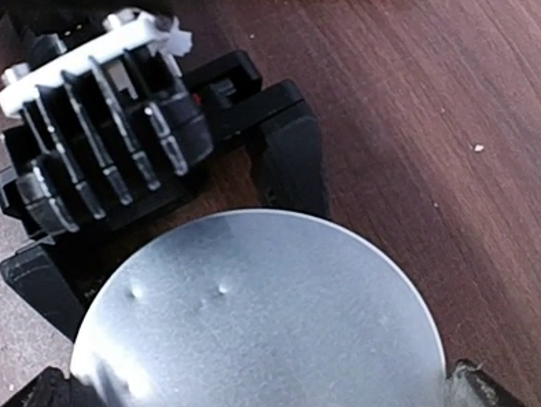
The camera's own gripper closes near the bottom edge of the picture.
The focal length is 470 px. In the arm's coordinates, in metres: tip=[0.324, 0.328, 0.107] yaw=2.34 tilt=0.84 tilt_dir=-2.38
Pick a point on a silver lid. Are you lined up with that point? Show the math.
Silver lid: at (260, 345)
Where the gripper would land if lowered straight down: (257, 396)
Error right in the image ≈ 0.000 m
Error up in the image ≈ 0.011 m
Image right, in the arm's axes = (cos(yaw), sin(yaw)) = (cos(2.34), sin(2.34)) = (-0.696, 0.718)
Image up, in the arm's axes = (-sin(yaw), cos(yaw)) = (-0.718, -0.696)
Move = error right · image right + error up · image up = 0.000 · (-0.696, 0.718) + 0.011 · (-0.718, -0.696) = (-0.008, -0.008) m
Goal = tip + move = (0.324, 0.328) + (-0.008, -0.008) = (0.316, 0.320) m
Distance to move = √((-0.008)² + (-0.008)²) = 0.011 m
Lined up (within 0.02 m)? 0.011 < 0.02, so yes
